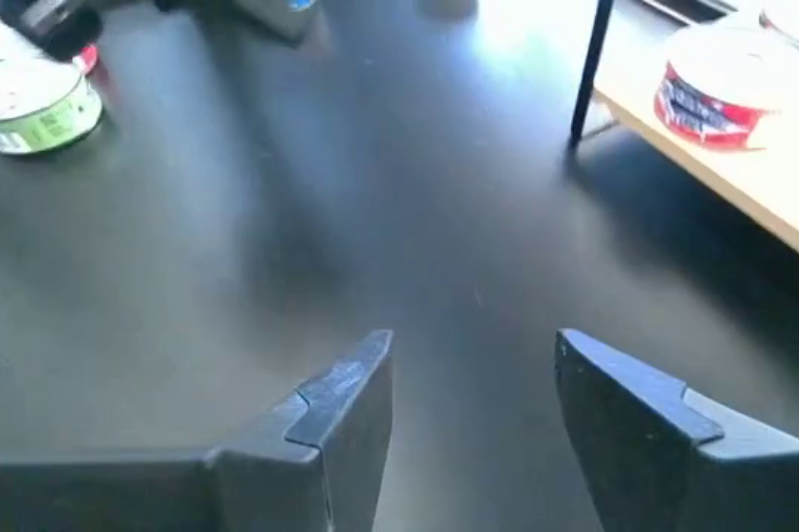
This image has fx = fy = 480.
[request] Where along the depth axis is the red-labelled tuna can at [742, 83], counting from the camera?
[reply] 26.8 cm
[request] Find the left/right offset of the round can at [28, 102] relative to the tips of the gripper.
[reply] left by 30.7 cm
[request] To point my fingers straight at the red-labelled tuna can at [742, 83], up or down in my image?
[reply] up
[request] How far forward along the gripper's pointing direction does the round can at [28, 102] sit relative to the gripper's fingertips?
[reply] 26.9 cm
[request] Check whether the red-labelled tuna can at [742, 83] lies right of the TCP.
[reply] yep
[request] in gripper frame, up/down to the round can at [28, 102]?
[reply] up by 4.7 cm
